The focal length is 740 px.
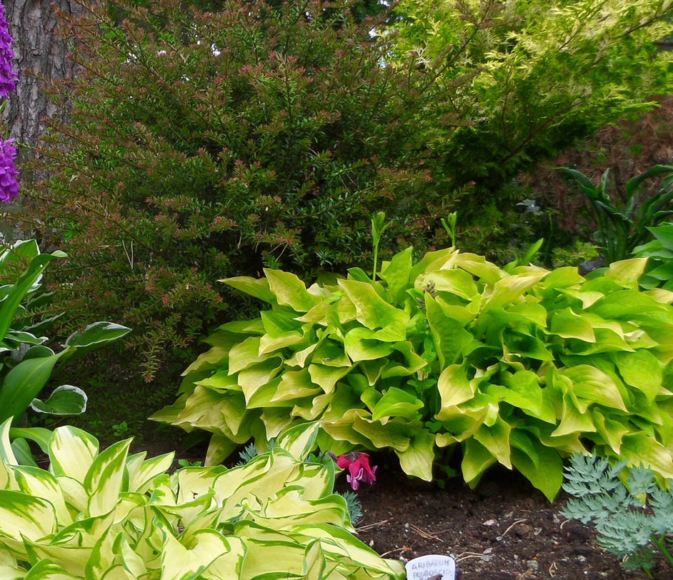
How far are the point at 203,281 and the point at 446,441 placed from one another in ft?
3.62

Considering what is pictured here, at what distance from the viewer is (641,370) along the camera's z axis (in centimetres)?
266

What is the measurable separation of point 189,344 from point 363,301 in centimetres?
80

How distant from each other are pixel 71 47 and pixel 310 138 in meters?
2.00

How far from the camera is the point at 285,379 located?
2696 millimetres

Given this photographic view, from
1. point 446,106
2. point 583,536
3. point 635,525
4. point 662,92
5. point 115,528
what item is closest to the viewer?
point 115,528

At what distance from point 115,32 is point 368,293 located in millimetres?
1772

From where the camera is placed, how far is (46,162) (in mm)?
3324

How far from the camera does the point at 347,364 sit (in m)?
2.64

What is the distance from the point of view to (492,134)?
4.03 metres

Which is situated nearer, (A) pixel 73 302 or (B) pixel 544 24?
(A) pixel 73 302

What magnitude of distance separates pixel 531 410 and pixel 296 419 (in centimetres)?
84

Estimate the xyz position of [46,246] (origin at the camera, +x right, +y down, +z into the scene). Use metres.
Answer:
(-1.45, -0.22, 3.58)

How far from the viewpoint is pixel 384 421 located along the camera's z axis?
99.3 inches

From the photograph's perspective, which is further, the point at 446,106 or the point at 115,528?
the point at 446,106

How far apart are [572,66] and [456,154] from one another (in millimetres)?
732

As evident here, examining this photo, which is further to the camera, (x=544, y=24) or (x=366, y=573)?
(x=544, y=24)

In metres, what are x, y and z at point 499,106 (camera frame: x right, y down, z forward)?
(0.83, -0.95, 3.88)

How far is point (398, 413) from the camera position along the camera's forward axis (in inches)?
99.9

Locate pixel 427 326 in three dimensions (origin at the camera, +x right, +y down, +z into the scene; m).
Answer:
(0.33, 0.13, 2.77)

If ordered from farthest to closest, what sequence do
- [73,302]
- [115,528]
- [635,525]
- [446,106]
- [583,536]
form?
[446,106] → [73,302] → [583,536] → [635,525] → [115,528]

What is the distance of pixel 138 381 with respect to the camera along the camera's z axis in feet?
10.5

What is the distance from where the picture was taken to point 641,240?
395 cm
